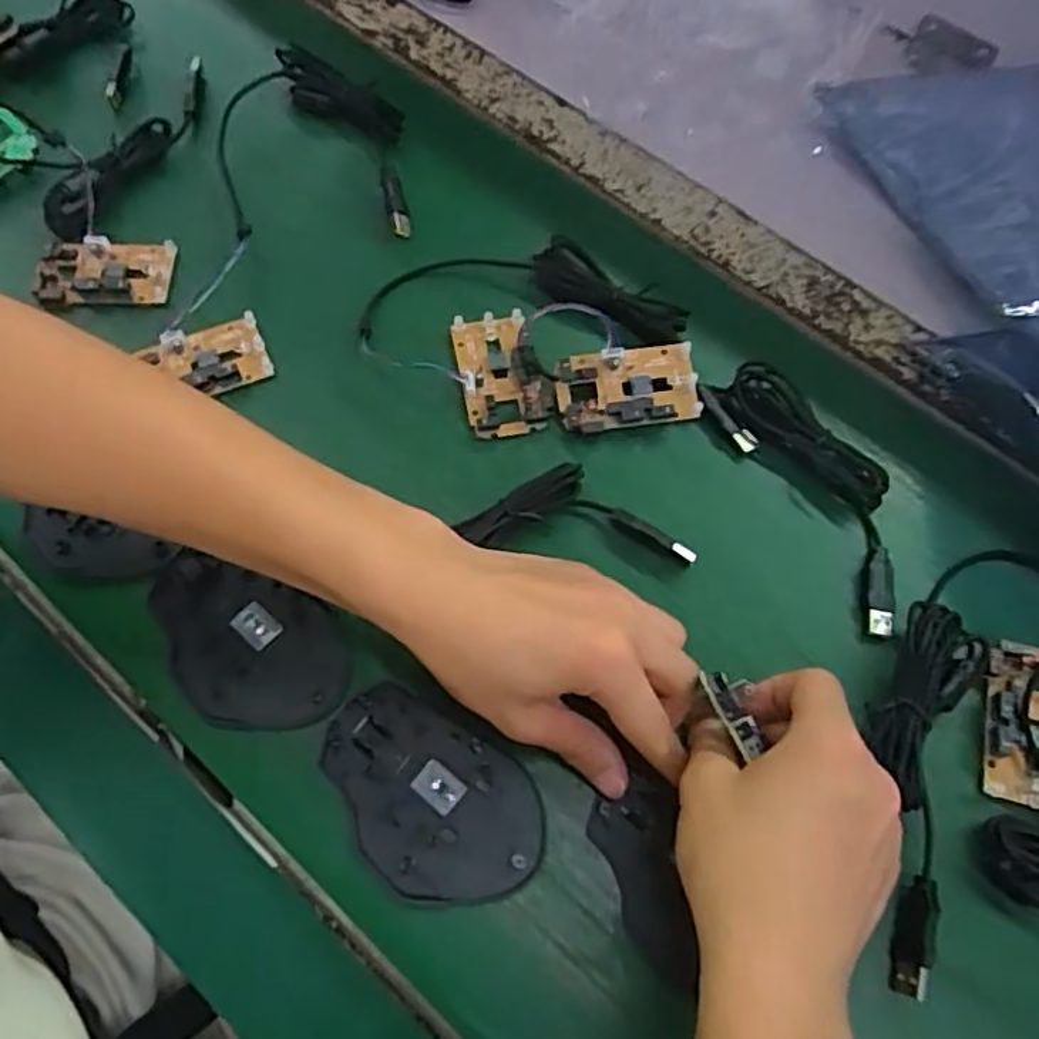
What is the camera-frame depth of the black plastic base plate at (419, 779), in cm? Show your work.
Edge pixels: (327, 729), (532, 877)
Actual size across the line of sight ~ 11.5 cm
Apparent size = sqrt((532 - 327)**2 + (877 - 729)**2) = 253 px
Focal length ~ 800 px
Depth = focal length * actual size / apparent size = 800 * 11.5 / 253 = 36.4 cm
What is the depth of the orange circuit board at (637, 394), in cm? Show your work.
Edge pixels: (555, 397), (698, 379)
Actual size across the line of sight ~ 8.1 cm
Apparent size = sqrt((698 - 555)**2 + (397 - 379)**2) = 144 px
Depth = focal length * actual size / apparent size = 800 * 8.1 / 144 = 45.0 cm
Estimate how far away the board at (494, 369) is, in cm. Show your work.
Edge pixels: (489, 312), (517, 437)
Actual size across the line of sight ~ 7.3 cm
Apparent size = sqrt((517 - 489)**2 + (437 - 312)**2) = 128 px
Depth = focal length * actual size / apparent size = 800 * 7.3 / 128 = 45.6 cm
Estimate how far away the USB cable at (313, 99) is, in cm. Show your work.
Edge pixels: (372, 86), (165, 339)
Actual size across the line of sight ~ 20.3 cm
Apparent size = sqrt((372 - 165)**2 + (339 - 86)**2) = 327 px
Depth = focal length * actual size / apparent size = 800 * 20.3 / 327 = 49.7 cm
